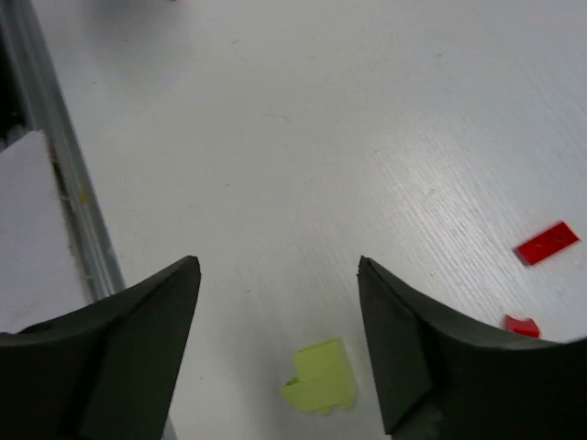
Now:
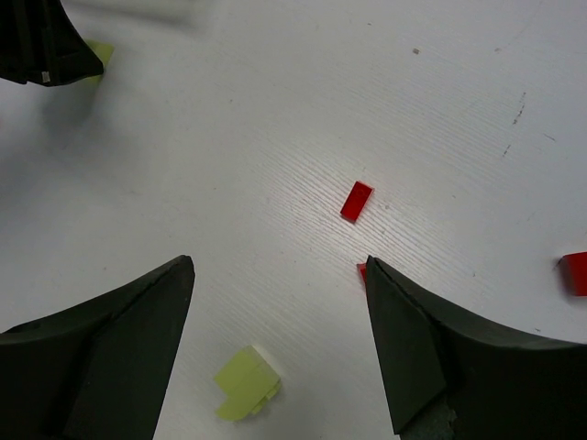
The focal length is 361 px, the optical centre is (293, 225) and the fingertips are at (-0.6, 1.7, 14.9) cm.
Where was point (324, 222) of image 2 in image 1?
[488, 247]
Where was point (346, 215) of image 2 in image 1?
[522, 254]
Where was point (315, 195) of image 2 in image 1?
[492, 211]
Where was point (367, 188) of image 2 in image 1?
[572, 236]
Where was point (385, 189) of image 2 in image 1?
out of view
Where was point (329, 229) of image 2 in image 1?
[491, 259]
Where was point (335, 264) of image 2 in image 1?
[478, 301]
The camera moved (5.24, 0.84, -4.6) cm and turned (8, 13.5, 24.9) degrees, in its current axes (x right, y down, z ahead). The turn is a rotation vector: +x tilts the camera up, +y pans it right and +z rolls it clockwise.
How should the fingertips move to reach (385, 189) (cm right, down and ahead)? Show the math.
Same point in image 1: out of view, so can't triangulate
Depth ≈ 32.4 cm
Right of the camera = (x − centre x) × depth / focal length = (385 − 293) × 32.4 / 361 = 8.3 cm
Down from the camera = (y − centre y) × depth / focal length = (189 − 225) × 32.4 / 361 = -3.2 cm
From the fingertips = (right, down, depth) − fingertips = (8.3, -3.2, 32.4) − (-0.6, 1.7, 14.9) = (8.9, -4.9, 17.5) cm
Would the fingertips close on that exact spot? no
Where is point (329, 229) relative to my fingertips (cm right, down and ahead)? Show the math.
Same point in image 1: (491, 259)
Lens distortion: small
Without the rotation = (491, 259) rotated by (-8, -13.5, -24.9) degrees = (401, 241)
Shift in x = 401 − 329 = 72 px
Pixels from centre = 401 − 293 = 108 px
Depth = (focal length × move right − pixels from centre × move ahead) / shift = (361 × 5.24 − 108 × (-4.6)) / 72 = (1891.64 − (-496.8)) / 72 = 2388.44 / 72 = 33.2 cm
Right of the camera = (x − centre x) × depth / focal length = (329 − 293) × 33.2 / 361 = 3.3 cm
Down from the camera = (y − centre y) × depth / focal length = (229 − 225) × 33.2 / 361 = 0.4 cm
From the fingertips = (right, down, depth) − fingertips = (3.3, 0.4, 33.2) − (-0.6, 1.7, 14.9) = (3.9, -1.3, 18.3) cm
Would the fingertips close on that exact spot? no
